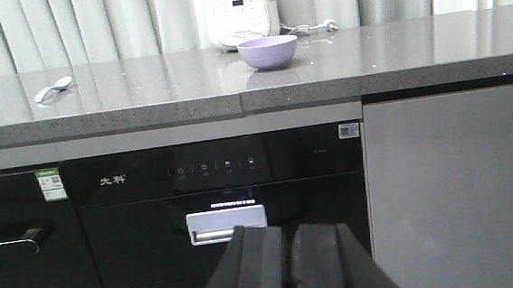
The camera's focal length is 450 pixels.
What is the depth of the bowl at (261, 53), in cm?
95.0
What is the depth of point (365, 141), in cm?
87.8
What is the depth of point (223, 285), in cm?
8.8
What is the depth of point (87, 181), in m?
0.896
